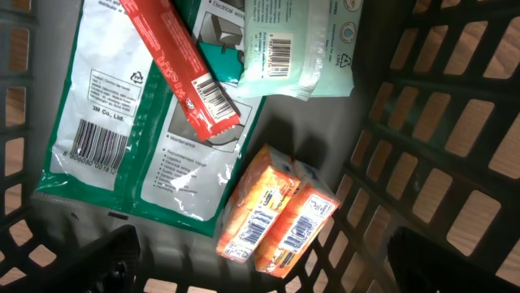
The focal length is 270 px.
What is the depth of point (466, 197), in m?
0.12
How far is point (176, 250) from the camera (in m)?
0.25
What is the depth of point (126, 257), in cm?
9.1
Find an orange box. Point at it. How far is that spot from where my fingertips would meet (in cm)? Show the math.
Where the fingertips would meet: pixel (259, 240), depth ≈ 9.5 cm
Orange box: pixel (313, 204), depth ≈ 17.9 cm
Ahead = object depth - fingertip depth = 17.9 - 9.5 = 8.4 cm
Right of the fingertips ≈ 3.5 cm
Down from the fingertips ≈ 0.5 cm
Total distance = √(ahead² + right² + down²) = √(8.4² + 3.5² + 0.5²) = 9.1 cm
